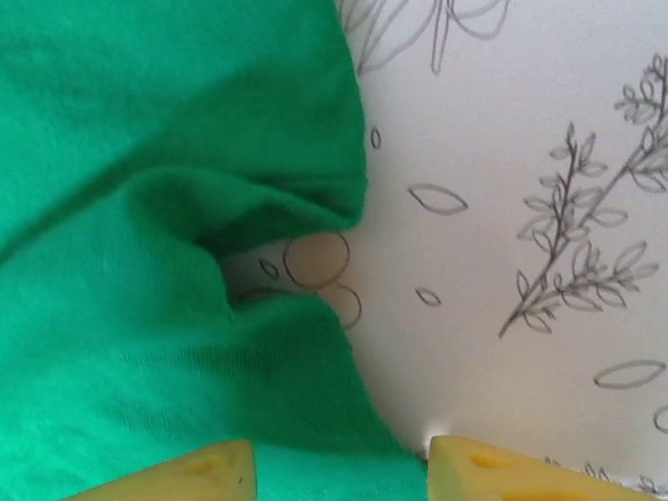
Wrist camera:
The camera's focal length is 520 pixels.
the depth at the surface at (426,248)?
Roughly 3.6 inches.
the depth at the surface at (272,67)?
Roughly 3.5 inches.
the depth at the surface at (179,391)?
Roughly 3.9 inches.
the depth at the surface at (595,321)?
Roughly 3.5 inches.
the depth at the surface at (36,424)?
Roughly 4.3 inches.
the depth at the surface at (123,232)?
Roughly 3.8 inches.
